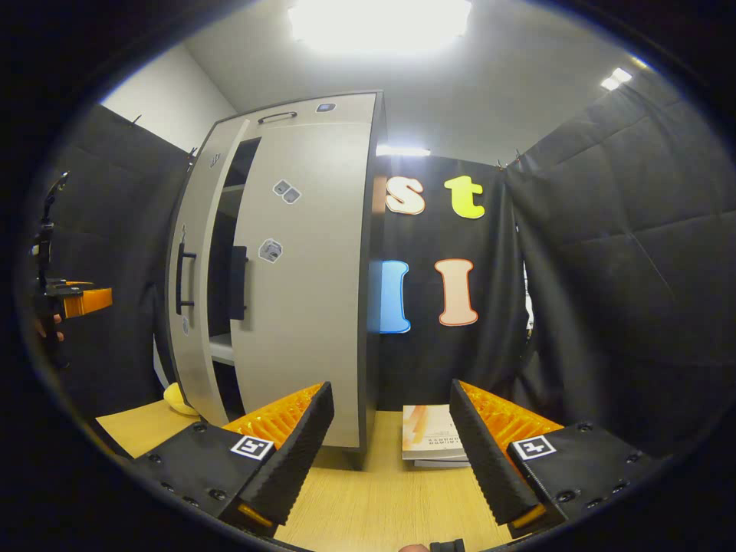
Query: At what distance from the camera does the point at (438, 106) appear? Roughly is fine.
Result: 107 centimetres
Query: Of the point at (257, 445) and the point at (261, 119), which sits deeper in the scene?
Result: The point at (261, 119)
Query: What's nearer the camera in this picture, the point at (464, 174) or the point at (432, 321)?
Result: The point at (432, 321)
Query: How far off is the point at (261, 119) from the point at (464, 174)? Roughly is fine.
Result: 95 centimetres
